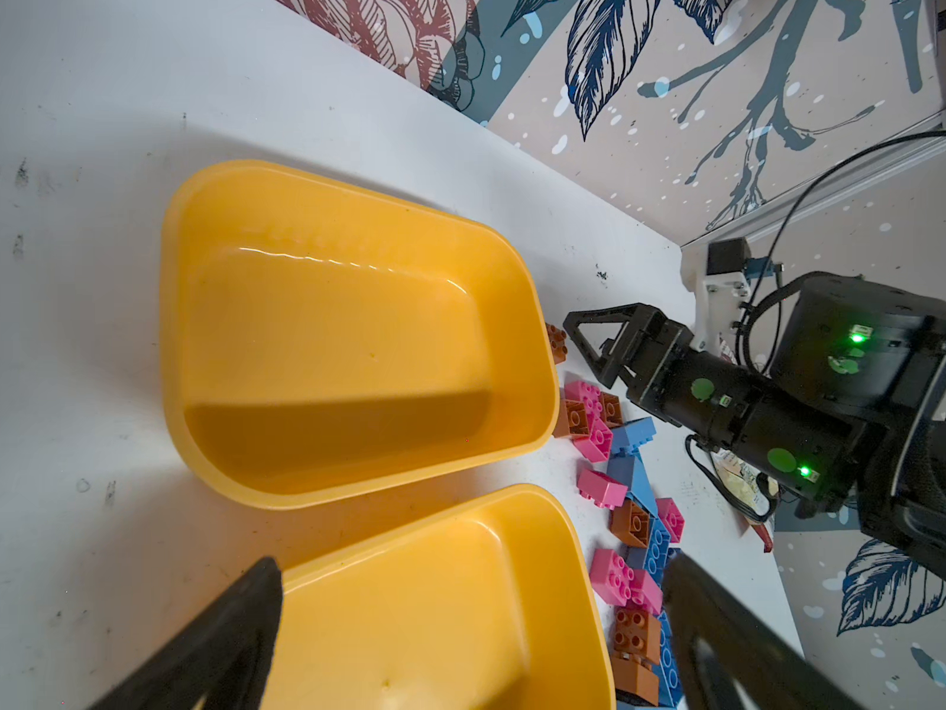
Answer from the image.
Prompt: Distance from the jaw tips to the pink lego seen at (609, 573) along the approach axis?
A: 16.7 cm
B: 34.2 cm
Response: A: 16.7 cm

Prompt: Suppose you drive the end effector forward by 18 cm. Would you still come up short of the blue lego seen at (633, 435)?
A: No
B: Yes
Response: B: Yes

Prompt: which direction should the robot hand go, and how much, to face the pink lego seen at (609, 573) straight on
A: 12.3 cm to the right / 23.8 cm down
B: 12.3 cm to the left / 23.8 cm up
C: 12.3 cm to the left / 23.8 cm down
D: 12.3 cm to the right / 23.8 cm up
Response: A: 12.3 cm to the right / 23.8 cm down

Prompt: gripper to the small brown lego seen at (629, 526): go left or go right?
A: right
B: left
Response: A: right

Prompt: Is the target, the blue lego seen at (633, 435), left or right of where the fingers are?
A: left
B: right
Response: B: right

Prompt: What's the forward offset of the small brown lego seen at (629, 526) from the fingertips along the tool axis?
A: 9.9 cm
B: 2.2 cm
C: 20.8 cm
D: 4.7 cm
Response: C: 20.8 cm

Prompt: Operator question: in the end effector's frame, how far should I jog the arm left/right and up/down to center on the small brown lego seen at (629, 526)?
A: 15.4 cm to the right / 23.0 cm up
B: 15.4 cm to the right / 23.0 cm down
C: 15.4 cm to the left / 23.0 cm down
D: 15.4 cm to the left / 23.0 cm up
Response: B: 15.4 cm to the right / 23.0 cm down

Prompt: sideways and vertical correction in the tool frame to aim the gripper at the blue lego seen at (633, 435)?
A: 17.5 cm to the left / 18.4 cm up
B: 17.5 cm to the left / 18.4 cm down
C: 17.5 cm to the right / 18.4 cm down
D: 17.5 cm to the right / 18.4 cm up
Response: C: 17.5 cm to the right / 18.4 cm down

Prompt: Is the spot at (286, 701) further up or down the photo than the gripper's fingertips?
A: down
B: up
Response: A: down

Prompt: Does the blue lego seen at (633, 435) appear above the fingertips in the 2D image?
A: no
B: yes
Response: B: yes

